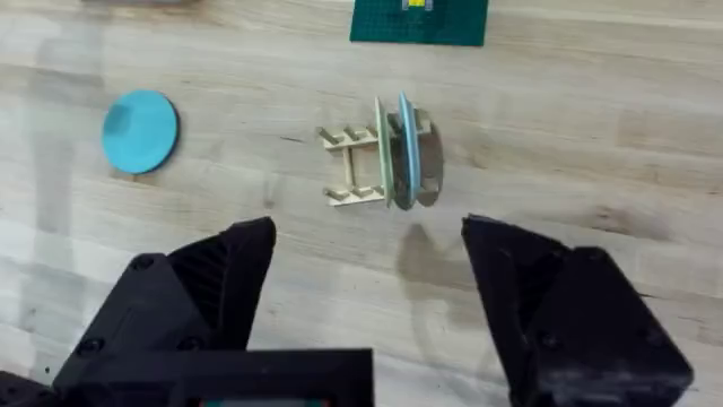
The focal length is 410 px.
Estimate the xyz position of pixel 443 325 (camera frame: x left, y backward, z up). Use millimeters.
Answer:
(-84, -454, -140)

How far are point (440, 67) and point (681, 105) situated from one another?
0.831 ft

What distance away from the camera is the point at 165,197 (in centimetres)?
54.4

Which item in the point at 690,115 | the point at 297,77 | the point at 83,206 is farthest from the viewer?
the point at 83,206

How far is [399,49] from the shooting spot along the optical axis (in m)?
0.50

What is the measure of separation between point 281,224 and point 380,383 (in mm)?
216

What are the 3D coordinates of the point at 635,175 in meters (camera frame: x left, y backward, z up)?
(-0.279, -0.429, 0.023)

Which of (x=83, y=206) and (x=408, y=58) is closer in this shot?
(x=408, y=58)

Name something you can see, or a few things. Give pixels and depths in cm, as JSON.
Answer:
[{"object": "dish rack", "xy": [353, 167], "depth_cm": 49.2}, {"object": "turquoise-blue plate", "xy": [140, 131], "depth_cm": 55.8}]

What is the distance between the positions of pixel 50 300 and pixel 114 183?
18.3 centimetres

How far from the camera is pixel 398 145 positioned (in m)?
0.43

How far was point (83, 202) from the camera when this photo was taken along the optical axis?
570 millimetres

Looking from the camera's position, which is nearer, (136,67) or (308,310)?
(308,310)

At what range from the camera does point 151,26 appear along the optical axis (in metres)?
0.58

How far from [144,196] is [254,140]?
6.76 inches

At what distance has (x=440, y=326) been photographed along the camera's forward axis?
45.4cm

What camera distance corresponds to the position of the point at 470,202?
0.46 meters

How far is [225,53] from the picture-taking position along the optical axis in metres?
0.55
